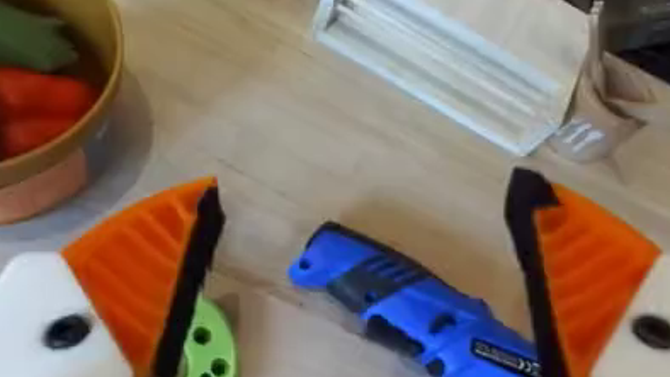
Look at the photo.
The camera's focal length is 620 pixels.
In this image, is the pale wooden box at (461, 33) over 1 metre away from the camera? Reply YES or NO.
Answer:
NO
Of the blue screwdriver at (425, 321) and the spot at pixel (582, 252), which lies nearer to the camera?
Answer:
the spot at pixel (582, 252)
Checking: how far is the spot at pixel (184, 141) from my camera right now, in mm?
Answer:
399 millimetres
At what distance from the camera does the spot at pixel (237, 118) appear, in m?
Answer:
0.415 metres
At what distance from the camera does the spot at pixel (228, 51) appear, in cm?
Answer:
43.4 centimetres
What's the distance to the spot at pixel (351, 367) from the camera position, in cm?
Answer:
36.7 centimetres
